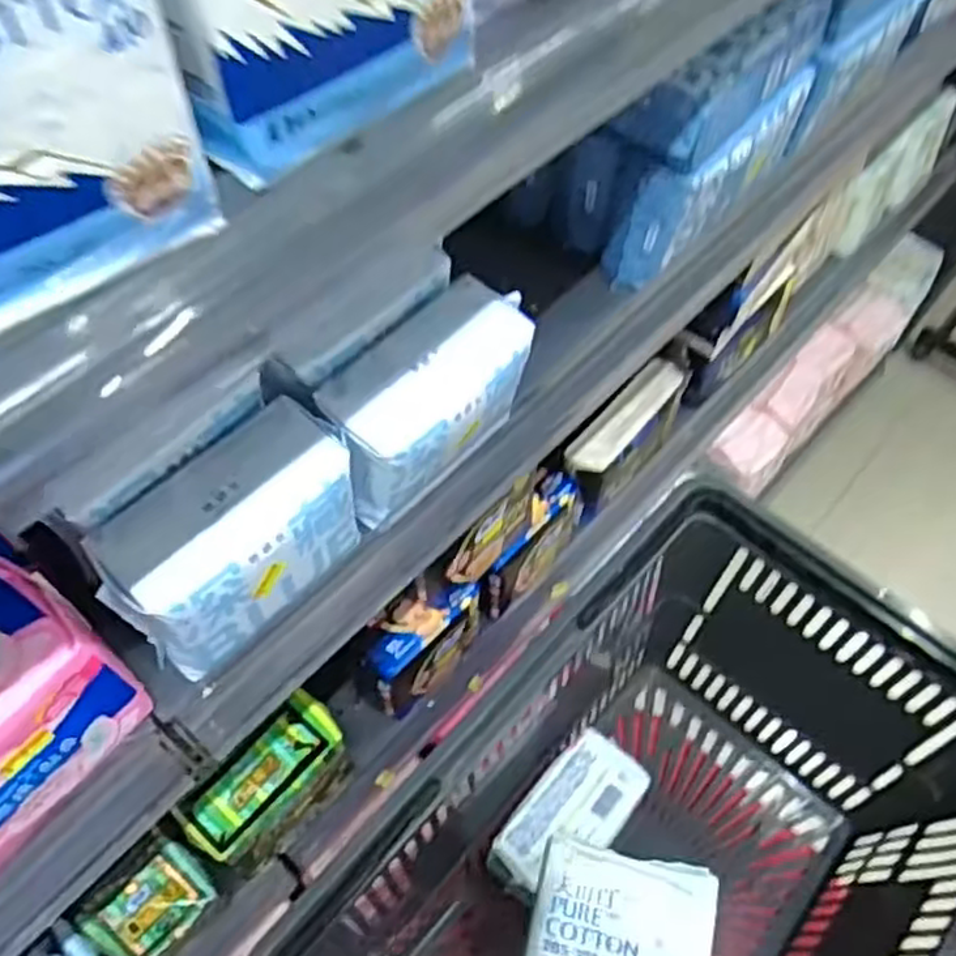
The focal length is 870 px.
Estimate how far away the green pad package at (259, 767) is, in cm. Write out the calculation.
Endpoints: (197, 850), (333, 716)
Actual size ≈ 14.5 cm
Size in the image = √((333 - 197)² + (850 - 716)²) = 191 px
Distance from the camera = focal length × actual size / size in the image = 870 × 14.5 / 191 = 66.0 cm
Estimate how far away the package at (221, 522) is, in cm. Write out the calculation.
Endpoints: (129, 625), (340, 443)
Actual size ≈ 13.1 cm
Size in the image = √((340 - 129)² + (625 - 443)²) = 279 px
Distance from the camera = focal length × actual size / size in the image = 870 × 13.1 / 279 = 40.8 cm
